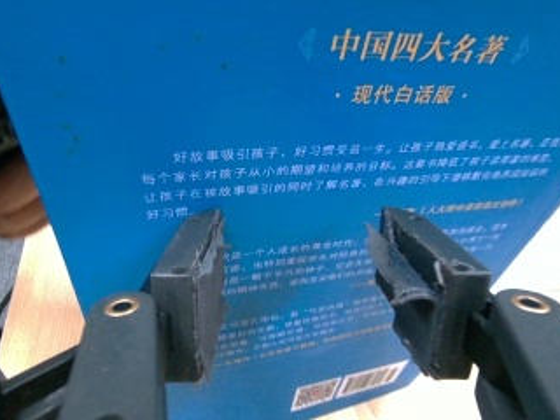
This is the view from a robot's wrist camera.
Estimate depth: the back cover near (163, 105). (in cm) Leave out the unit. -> 9.1
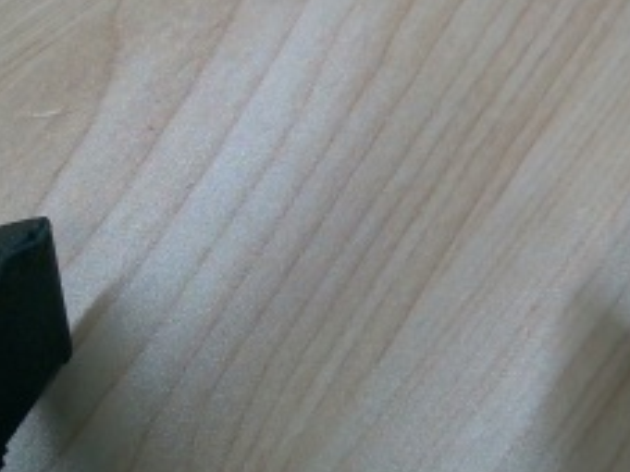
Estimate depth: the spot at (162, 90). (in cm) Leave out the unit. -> 11.5
